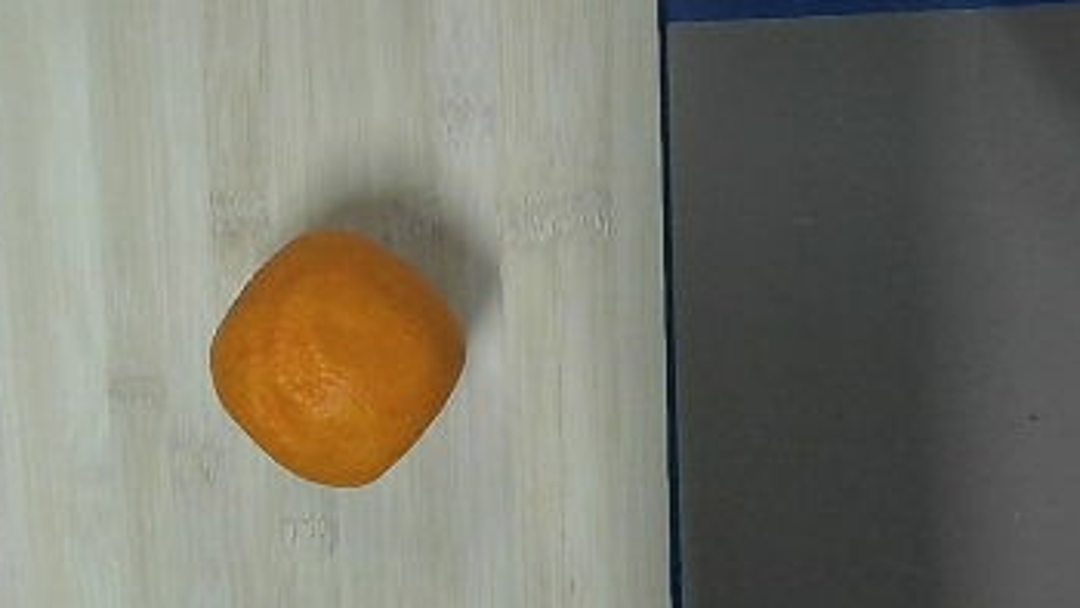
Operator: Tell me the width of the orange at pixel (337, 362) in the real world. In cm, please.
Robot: 6.9 centimetres, roughly.
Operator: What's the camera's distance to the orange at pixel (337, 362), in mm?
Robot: 416 millimetres, roughly.
